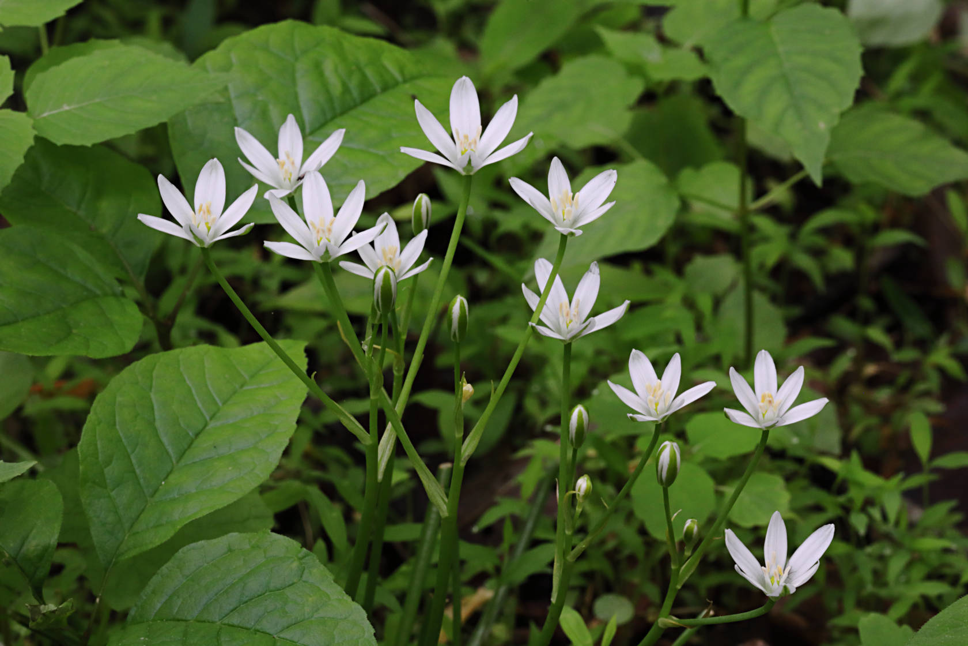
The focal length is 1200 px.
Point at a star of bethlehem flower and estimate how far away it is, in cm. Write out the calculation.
Pixel: (468, 132)
Edge pixels: (400, 149), (533, 132)
Size in the image = sqrt((533 - 400)**2 + (149 - 132)**2) = 134 px
Physical size ~ 3.6 cm
Distance = focal length * physical size / size in the image = 1200 * 3.6 / 134 = 32.2 cm
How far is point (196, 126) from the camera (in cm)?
42.0
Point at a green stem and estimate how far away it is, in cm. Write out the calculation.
Pixel: (515, 356)
Edge pixels: (465, 461), (567, 236)
Size in the image = sqrt((567 - 465)**2 + (461 - 236)**2) = 247 px
Physical size ~ 6.3 cm
Distance = focal length * physical size / size in the image = 1200 * 6.3 / 247 = 30.6 cm
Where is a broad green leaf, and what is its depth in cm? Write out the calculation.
Pixel: (316, 105)
Edge pixels: (169, 124), (447, 101)
Size in the image = sqrt((447 - 169)**2 + (124 - 101)**2) = 279 px
Physical size ~ 9.9 cm
Distance = focal length * physical size / size in the image = 1200 * 9.9 / 279 = 42.6 cm
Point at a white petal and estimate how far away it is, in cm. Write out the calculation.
Pixel: (498, 127)
Edge pixels: (481, 157), (517, 95)
Size in the image = sqrt((517 - 481)**2 + (157 - 95)**2) = 72 px
Physical size ~ 1.9 cm
Distance = focal length * physical size / size in the image = 1200 * 1.9 / 72 = 31.7 cm
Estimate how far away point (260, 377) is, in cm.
36.9
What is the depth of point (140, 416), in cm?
35.3
